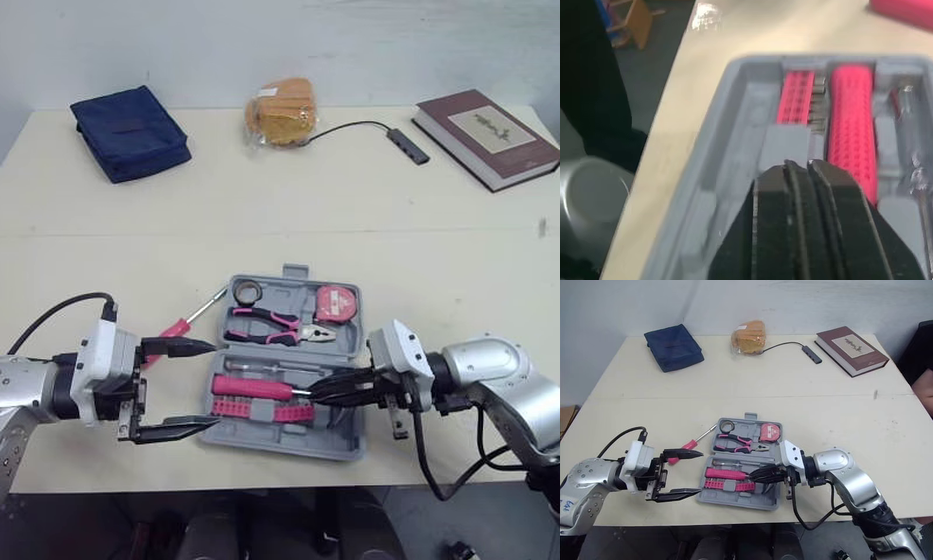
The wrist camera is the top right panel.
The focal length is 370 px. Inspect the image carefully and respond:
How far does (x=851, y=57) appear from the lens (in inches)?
8.15

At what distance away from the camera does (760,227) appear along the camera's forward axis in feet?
0.21

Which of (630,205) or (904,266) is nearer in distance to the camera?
(904,266)

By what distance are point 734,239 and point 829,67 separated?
0.16m

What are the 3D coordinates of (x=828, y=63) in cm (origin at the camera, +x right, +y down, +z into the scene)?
(4.7, -4.5, 21.0)

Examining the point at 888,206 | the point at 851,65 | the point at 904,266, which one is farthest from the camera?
the point at 851,65

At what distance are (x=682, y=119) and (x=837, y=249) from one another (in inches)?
6.89

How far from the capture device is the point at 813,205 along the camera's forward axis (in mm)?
70

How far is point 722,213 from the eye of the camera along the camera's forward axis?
0.539 feet

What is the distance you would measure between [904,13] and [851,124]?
13.8 centimetres

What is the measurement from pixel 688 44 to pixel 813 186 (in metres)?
0.23

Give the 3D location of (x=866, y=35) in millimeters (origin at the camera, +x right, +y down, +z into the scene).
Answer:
(86, -75, 258)

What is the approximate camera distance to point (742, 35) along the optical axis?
283 mm

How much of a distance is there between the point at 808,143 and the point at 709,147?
0.05 m

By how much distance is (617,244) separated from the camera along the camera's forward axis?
0.17m

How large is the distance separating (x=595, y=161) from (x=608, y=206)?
0.04 metres

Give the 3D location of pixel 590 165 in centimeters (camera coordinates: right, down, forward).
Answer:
(-14.4, 2.3, 35.4)

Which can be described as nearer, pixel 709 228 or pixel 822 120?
pixel 709 228

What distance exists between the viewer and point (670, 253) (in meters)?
0.14

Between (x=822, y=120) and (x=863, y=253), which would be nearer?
(x=863, y=253)

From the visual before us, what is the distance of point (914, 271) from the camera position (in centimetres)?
5.9

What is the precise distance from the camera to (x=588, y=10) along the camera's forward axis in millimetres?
706

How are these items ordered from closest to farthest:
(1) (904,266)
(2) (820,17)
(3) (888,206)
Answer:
(1) (904,266) < (3) (888,206) < (2) (820,17)
